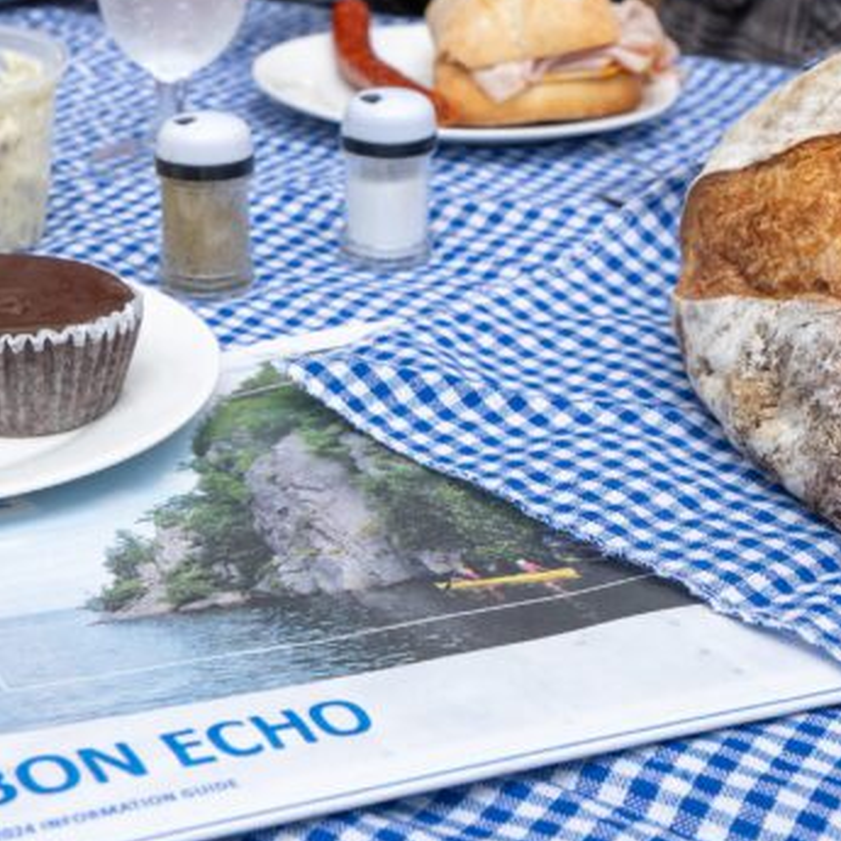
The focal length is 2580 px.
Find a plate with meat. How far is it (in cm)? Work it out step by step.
Position in the image: (491, 59)
Edge pixels: (252, 69), (676, 52)
Span in pixels = sqrt((676 - 252)^2 + (69 - 52)^2) = 424 px
True span ≈ 17.2 cm
Distance = focal length * true span / span in pixels = 2580 * 17.2 / 424 = 104.7 cm
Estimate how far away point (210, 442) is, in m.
0.771
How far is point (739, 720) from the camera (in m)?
0.646
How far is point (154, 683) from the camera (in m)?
0.657
